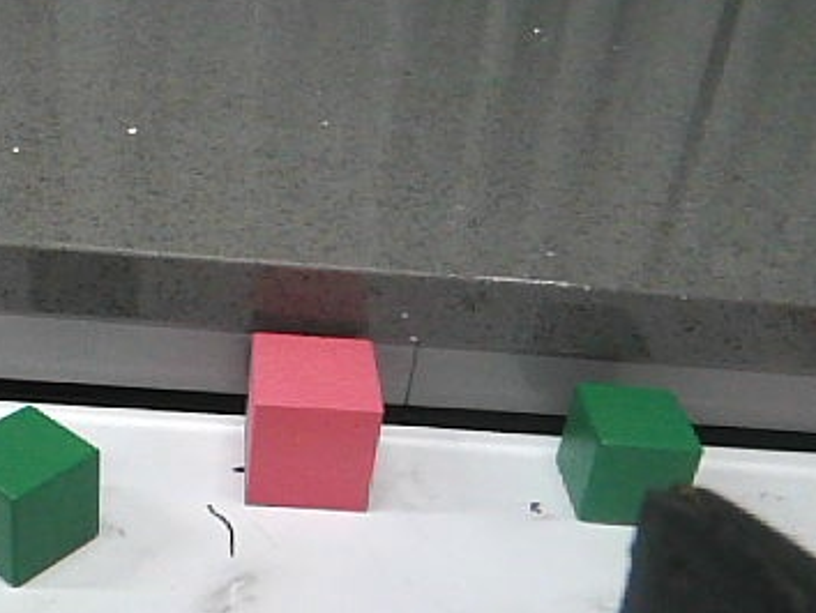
required jaw opening for the pink cube located at (314, 427) (meters) = 0.059
measured depth of the green cube located at (21, 475) (meters) = 0.468
camera depth of the pink cube located at (314, 427) (meters) = 0.511
